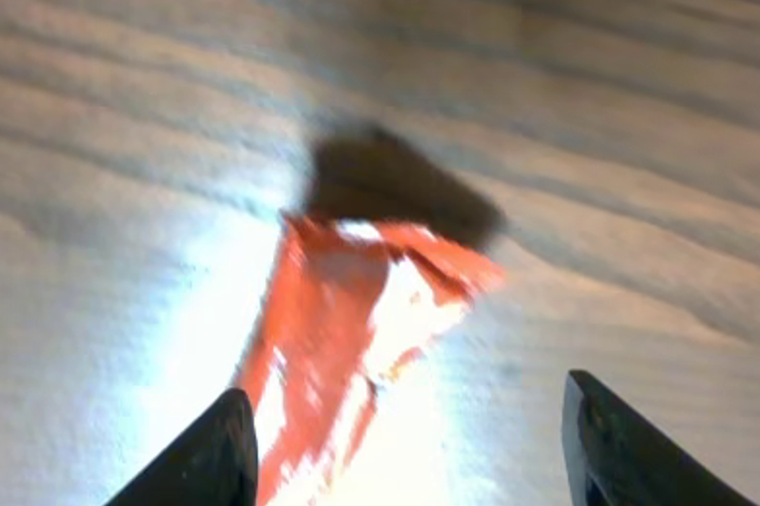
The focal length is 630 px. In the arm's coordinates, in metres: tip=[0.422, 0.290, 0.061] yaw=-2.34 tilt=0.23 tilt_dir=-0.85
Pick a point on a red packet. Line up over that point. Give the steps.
Red packet: pixel (379, 284)
Going straight down, the gripper lands at: (388, 301)
Error right in the picture ~ -0.002 m
Error up in the picture ~ 0.005 m
Picture right, in the arm's axes = (cos(yaw), sin(yaw)) = (cos(-2.34), sin(-2.34)) = (-0.696, -0.718)
Picture up, in the arm's axes = (-sin(yaw), cos(yaw)) = (0.718, -0.696)
Move = error right * picture right + error up * picture up = -0.002 * (-0.696, -0.718) + 0.005 * (0.718, -0.696) = (0.005, -0.002) m
New position = tip + move = (0.422, 0.290) + (0.005, -0.002) = (0.427, 0.288) m
Length of the move = sqrt(0.005**2 + (-0.002)**2) = 0.005 m
Lined up before the move (within 0.02 m)? 0.005 < 0.02, so yes
